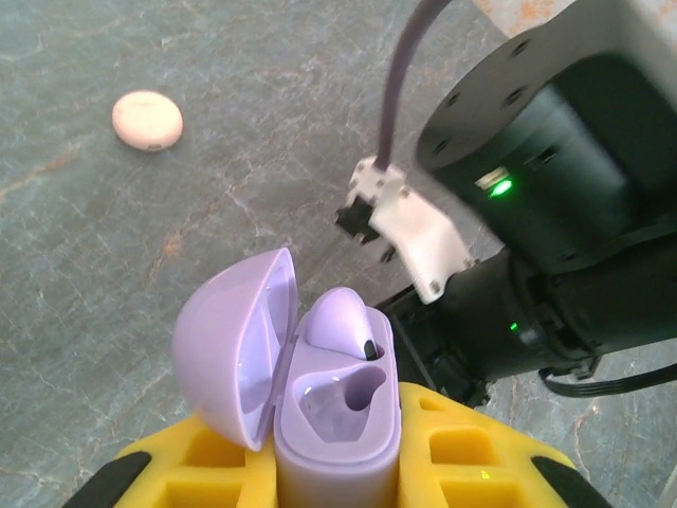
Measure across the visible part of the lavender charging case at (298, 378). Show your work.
Real span ≈ 3.7 cm
Edge pixels: (178, 378), (396, 378)
Apparent span = 396 - 178 = 218 px
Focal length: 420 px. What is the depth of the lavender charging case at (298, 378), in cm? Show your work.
Depth = focal length · real span / apparent span = 420 · 3.7 / 218 = 7.1 cm
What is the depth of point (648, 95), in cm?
10.1
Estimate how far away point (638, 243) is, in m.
0.141
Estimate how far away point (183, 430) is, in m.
0.071
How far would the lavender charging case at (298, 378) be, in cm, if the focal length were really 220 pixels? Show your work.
Depth = focal length · real span / apparent span = 220 · 3.7 / 218 = 3.7 cm
